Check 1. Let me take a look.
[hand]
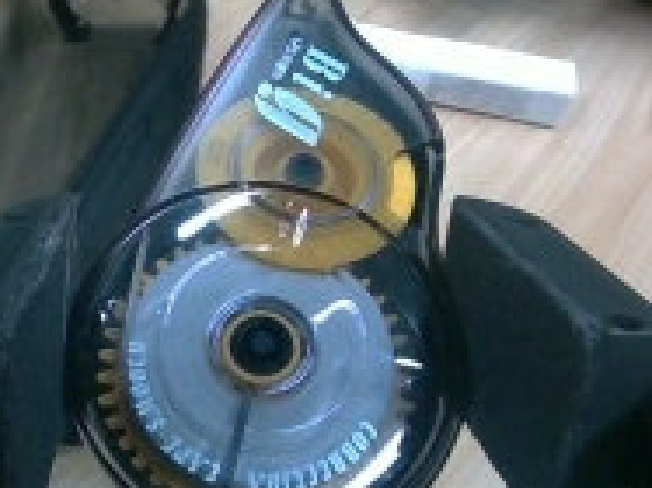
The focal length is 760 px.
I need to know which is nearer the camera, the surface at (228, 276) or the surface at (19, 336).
the surface at (19, 336)
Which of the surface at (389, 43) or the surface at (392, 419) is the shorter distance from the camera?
the surface at (392, 419)
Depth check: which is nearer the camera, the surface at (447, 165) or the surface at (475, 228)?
the surface at (475, 228)
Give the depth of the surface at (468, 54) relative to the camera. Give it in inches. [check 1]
about 12.0 inches
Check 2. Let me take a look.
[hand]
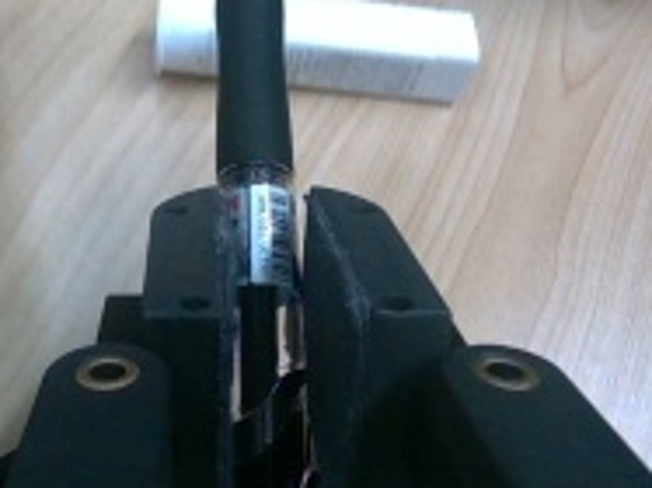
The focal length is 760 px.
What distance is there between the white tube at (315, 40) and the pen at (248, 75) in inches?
about 3.6 inches
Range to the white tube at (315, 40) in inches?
about 8.2 inches
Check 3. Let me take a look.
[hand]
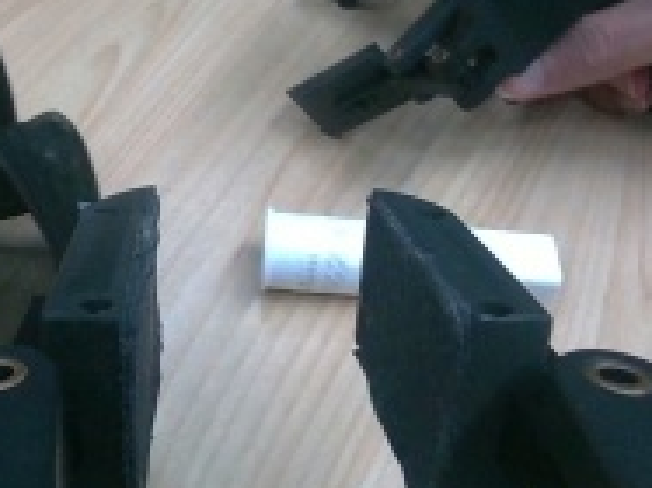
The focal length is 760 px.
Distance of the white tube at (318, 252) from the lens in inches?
about 9.1 inches
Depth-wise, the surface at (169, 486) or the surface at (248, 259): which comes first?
the surface at (169, 486)
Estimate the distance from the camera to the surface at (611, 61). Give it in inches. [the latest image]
about 10.3 inches
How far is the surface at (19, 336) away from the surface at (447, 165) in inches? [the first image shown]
about 9.5 inches
